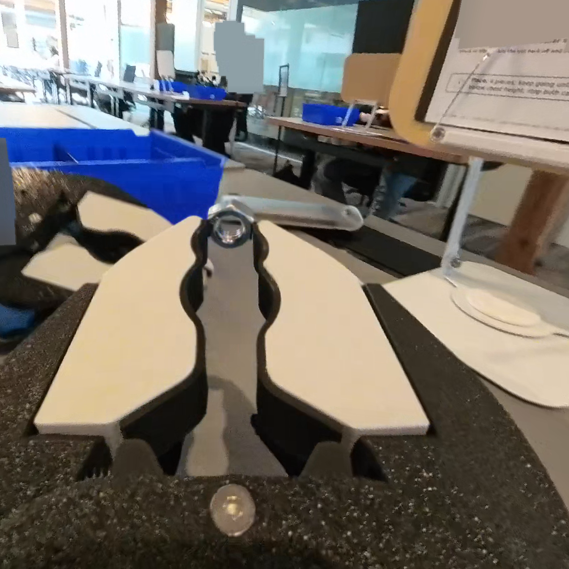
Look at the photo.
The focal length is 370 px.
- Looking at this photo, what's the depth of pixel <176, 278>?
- 9.3 cm.
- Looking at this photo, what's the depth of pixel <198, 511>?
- 5.0 cm.
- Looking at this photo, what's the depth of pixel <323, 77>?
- 458.4 cm.
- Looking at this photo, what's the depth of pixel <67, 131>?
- 45.3 cm.
